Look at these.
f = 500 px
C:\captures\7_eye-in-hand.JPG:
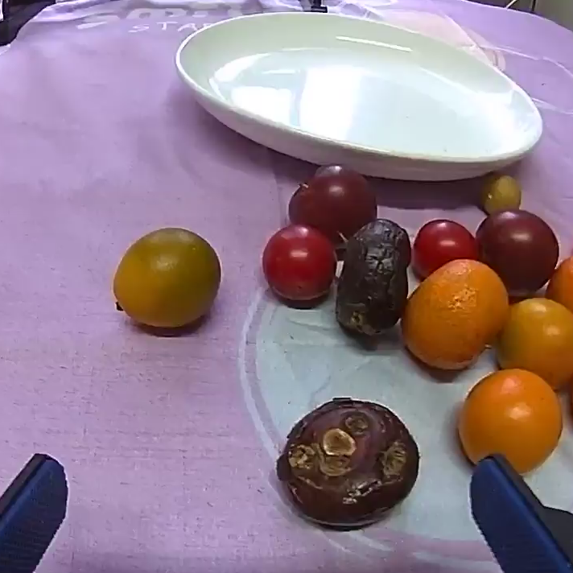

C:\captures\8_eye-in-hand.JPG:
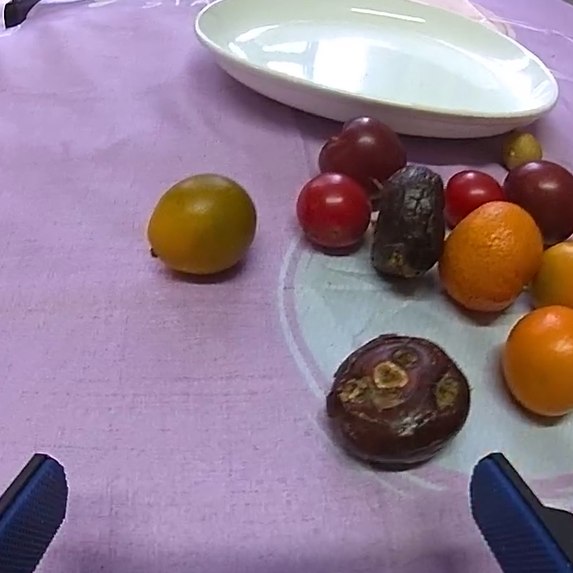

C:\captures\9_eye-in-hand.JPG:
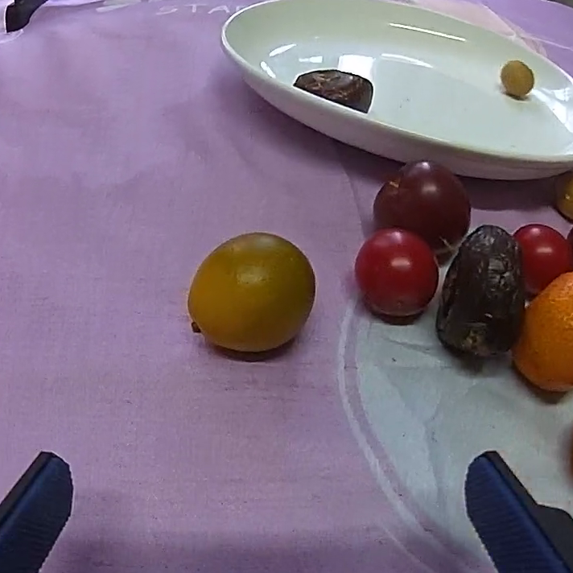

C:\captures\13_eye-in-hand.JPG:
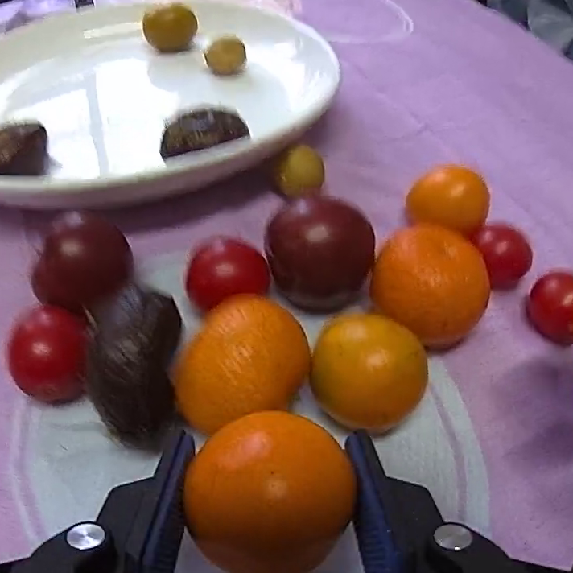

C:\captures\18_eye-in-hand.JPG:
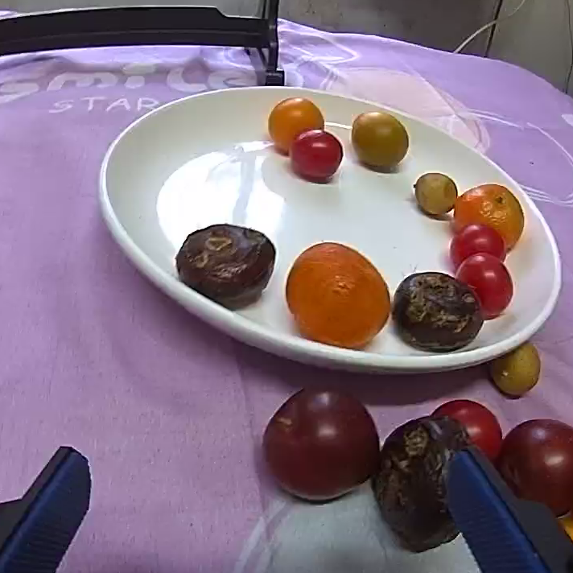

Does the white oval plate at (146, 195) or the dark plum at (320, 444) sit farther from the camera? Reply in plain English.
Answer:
My answer is the white oval plate.
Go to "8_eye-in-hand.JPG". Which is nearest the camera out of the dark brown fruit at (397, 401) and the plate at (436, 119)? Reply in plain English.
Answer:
Looks like the dark brown fruit.
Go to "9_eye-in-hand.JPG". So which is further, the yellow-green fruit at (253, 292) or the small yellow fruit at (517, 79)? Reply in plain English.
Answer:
The small yellow fruit is deeper.
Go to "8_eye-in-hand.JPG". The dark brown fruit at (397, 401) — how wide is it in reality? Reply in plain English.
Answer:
Roughly 4.2cm.
